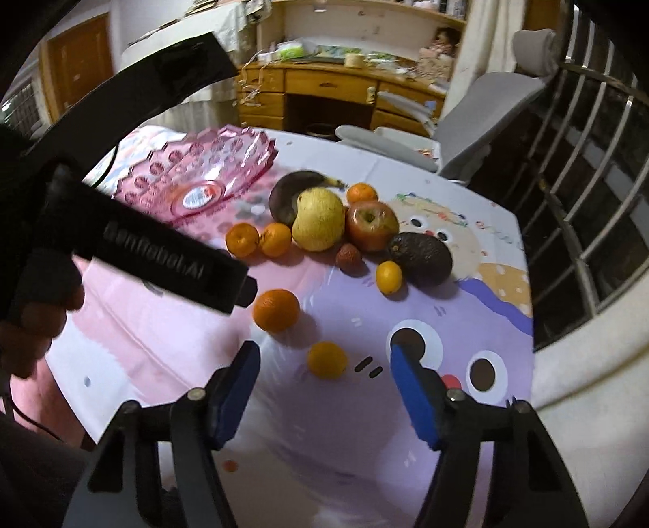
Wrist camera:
[INFO] the small yellow citrus at (325, 360) or the avocado at (424, 259) in front: the small yellow citrus
[INFO] the pear at (319, 226) camera depth: 26.1 cm
[INFO] the avocado at (424, 259) to the small yellow citrus at (325, 360) straight line: 14.8 cm
[INFO] the pear at (319, 226) breadth: 5.4 cm
